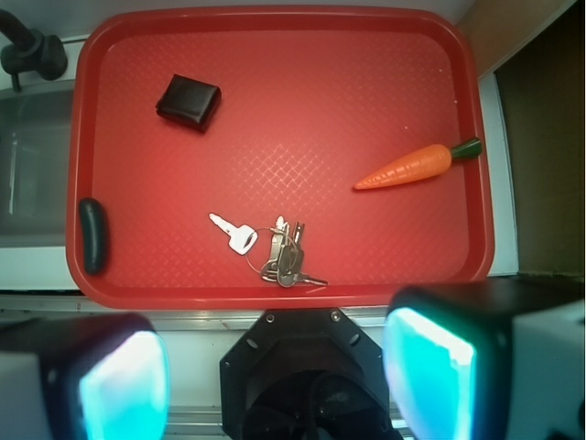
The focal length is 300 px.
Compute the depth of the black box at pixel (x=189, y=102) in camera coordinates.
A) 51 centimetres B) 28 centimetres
B
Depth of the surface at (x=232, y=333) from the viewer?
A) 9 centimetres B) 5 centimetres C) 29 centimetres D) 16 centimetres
C
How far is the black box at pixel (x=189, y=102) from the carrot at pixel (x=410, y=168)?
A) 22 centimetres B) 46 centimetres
A
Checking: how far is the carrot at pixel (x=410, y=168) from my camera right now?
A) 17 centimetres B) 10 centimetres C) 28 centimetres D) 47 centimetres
C
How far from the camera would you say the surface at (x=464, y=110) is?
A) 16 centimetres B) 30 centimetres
B
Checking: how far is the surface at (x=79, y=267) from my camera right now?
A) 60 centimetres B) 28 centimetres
B
